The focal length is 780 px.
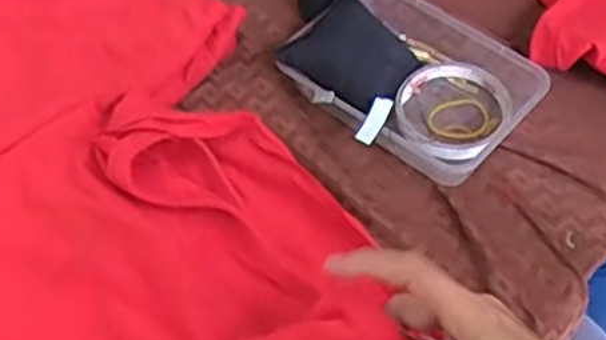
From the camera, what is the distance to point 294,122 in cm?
57.5

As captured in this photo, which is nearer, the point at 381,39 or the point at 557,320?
the point at 557,320

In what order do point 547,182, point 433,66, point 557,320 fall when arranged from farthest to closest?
1. point 433,66
2. point 547,182
3. point 557,320

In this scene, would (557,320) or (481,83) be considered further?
(481,83)

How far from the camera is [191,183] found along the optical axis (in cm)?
54.5

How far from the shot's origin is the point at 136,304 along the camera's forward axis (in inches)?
19.47

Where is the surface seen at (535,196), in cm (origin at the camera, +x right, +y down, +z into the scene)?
(16.3, 1.9, 53.2)

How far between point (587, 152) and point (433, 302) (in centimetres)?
22.3

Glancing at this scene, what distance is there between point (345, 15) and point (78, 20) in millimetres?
204

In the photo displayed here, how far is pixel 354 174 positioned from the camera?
0.549 meters

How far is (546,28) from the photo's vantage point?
0.579 metres

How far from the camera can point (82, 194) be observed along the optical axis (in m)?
0.518

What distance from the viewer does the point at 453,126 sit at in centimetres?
56.0

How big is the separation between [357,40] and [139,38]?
6.33 inches

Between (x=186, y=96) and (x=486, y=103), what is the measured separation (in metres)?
0.225

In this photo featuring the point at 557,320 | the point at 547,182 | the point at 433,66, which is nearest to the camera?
the point at 557,320

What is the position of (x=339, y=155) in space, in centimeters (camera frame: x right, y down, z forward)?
(2.7, -1.1, 55.8)

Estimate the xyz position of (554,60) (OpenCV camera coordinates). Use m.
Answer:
(0.189, -0.083, 0.571)

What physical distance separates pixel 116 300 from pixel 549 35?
1.176ft

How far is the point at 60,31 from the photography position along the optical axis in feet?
2.009

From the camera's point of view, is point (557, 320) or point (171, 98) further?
point (171, 98)

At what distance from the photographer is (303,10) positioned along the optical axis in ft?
2.080

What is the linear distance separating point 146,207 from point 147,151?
1.47 inches
